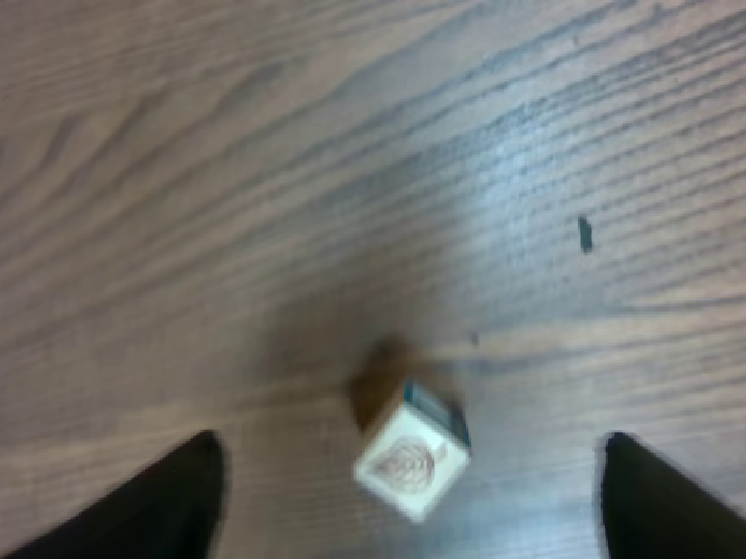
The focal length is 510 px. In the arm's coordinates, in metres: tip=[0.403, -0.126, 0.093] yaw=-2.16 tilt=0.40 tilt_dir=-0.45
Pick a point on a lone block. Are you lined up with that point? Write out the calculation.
Lone block: pixel (412, 455)
Spot straight below the gripper: (418, 351)
Offset right in the image ≈ -0.001 m
Offset up in the image ≈ -0.029 m
Image right, in the arm's axes = (cos(yaw), sin(yaw)) = (cos(-2.16), sin(-2.16)) = (-0.556, -0.831)
Image up, in the arm's axes = (-sin(yaw), cos(yaw)) = (0.831, -0.556)
Move = offset right * image right + offset up * image up = -0.001 * (-0.556, -0.831) + (-0.029) * (0.831, -0.556) = (-0.024, 0.017) m
Target = tip + move = (0.403, -0.126) + (-0.024, 0.017) = (0.379, -0.109) m
Length of the move = sqrt((-0.024)^2 + 0.017^2) = 0.029 m
Lined up (within 0.02 m)? 0.029 >= 0.02, so no
